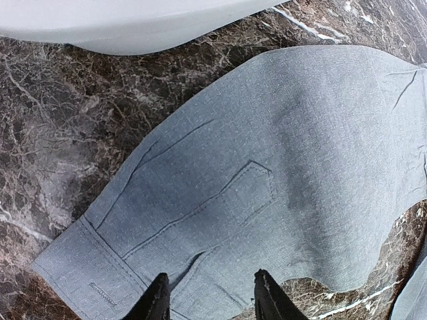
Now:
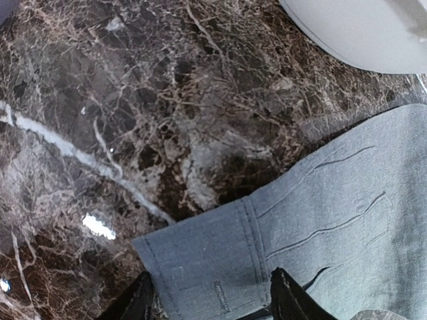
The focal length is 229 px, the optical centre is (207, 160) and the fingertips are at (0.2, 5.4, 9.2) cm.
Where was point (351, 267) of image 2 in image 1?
[233, 246]
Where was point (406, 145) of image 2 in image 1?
[269, 99]
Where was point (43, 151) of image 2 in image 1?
out of view
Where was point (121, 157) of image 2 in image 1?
[6, 205]
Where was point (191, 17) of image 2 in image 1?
[13, 82]
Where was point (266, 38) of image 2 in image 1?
[69, 69]
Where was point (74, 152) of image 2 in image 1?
out of view
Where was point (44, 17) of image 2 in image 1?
out of view
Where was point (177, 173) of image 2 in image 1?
[39, 205]
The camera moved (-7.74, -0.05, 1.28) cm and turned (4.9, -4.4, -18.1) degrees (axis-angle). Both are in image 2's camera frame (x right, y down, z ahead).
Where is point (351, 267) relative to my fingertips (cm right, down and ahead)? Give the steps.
Same point in image 1: (233, 246)
Lens distortion: too large to triangulate
Depth by eye ≈ 11.1 cm
Right of the camera ≈ 8.8 cm
Down from the camera ≈ 6.5 cm
Offset = (right, down, depth) - fingertips = (8.8, 6.5, 11.1) - (0.2, 5.4, 9.2) = (8.6, 1.1, 1.9) cm
Between the fingers? no
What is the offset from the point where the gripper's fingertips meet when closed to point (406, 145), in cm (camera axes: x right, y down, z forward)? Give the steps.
Same point in image 1: (269, 99)
Lens distortion: too large to triangulate
Depth by eye ≈ 11.4 cm
Right of the camera ≈ 13.5 cm
Down from the camera ≈ -1.1 cm
Offset = (right, down, depth) - fingertips = (13.5, -1.1, 11.4) - (0.2, 5.4, 9.2) = (13.3, -6.5, 2.2) cm
Between the fingers? no
